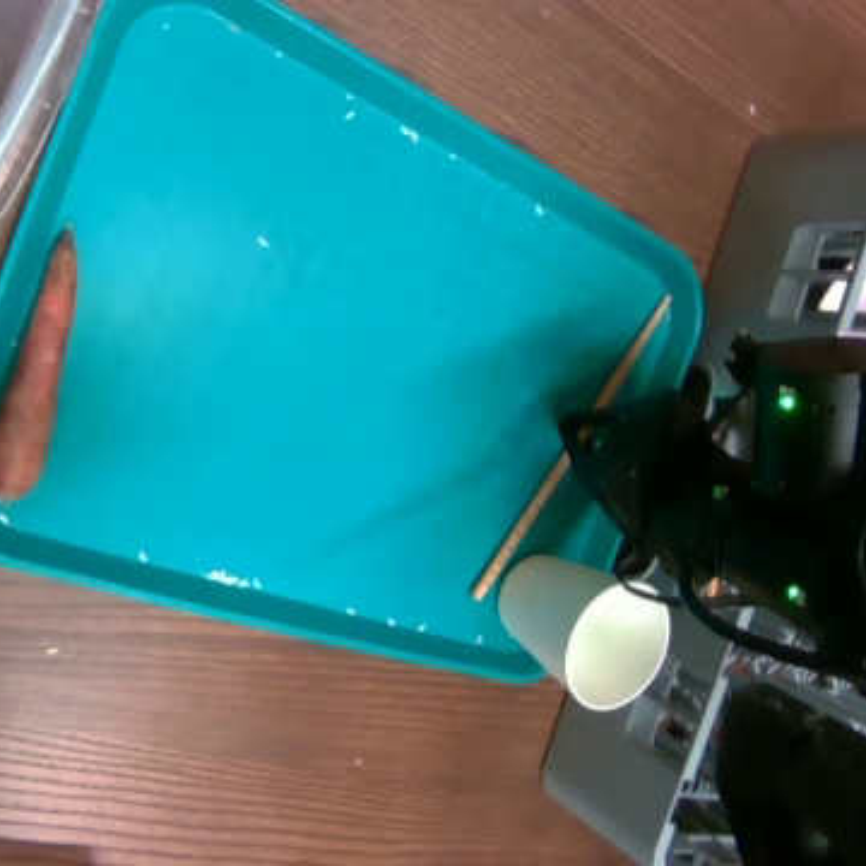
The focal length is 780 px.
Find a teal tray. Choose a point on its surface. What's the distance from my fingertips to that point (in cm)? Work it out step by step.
Where the fingertips would meet: pixel (341, 712), depth ≈ 9.5 cm
Teal tray: pixel (371, 297), depth ≈ 44.0 cm
Forward = object depth - fingertip depth = 44.0 - 9.5 = 34.5 cm
Right of the fingertips ≈ 1.4 cm
Down from the fingertips ≈ -11.2 cm
Distance = sqrt(forward^2 + right^2 + down^2) = sqrt(34.5^2 + 1.4^2 + (-11.2)^2) = 36.3 cm
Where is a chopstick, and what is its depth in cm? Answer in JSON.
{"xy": [499, 564], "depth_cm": 50.3}
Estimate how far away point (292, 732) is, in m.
0.47
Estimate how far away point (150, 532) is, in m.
0.41
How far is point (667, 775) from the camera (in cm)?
47.7
